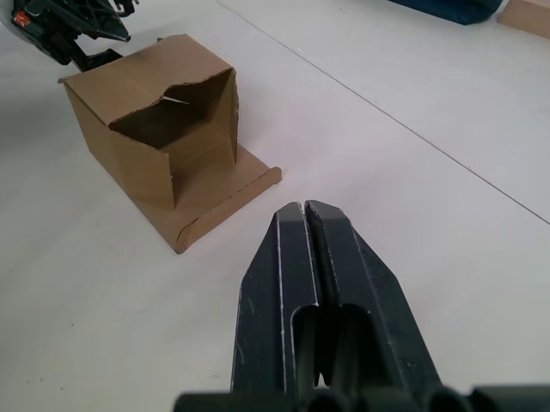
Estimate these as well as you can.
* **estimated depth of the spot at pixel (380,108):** 34.6 cm
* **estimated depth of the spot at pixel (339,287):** 6.1 cm
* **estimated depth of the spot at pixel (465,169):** 29.9 cm
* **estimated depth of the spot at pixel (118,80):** 23.6 cm
